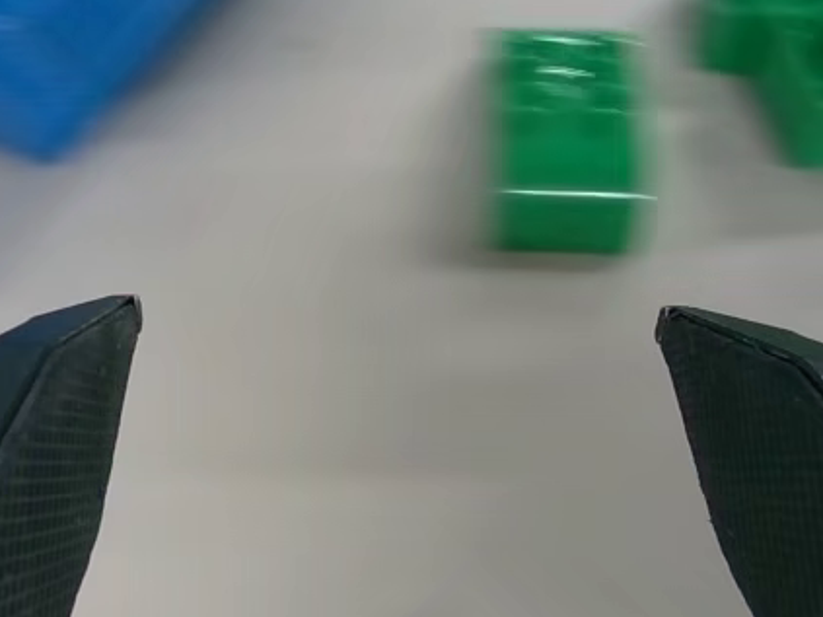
the green block located at (569, 197) broader than 12 mm
A) No
B) Yes
B)
What's the camera depth reading for the green block located at (569, 197)?
A) 301 mm
B) 156 mm
B)
